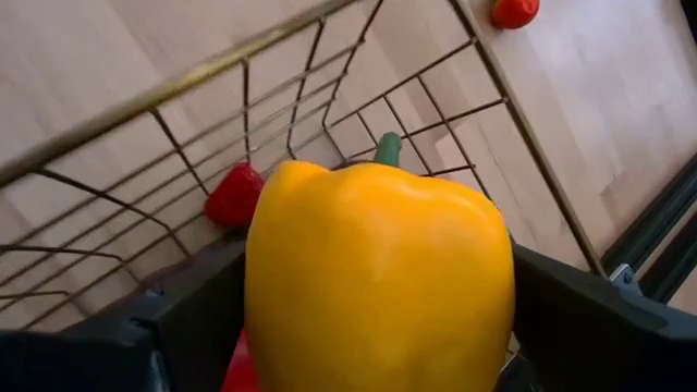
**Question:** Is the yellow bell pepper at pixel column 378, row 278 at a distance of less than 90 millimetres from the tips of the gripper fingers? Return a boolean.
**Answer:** True

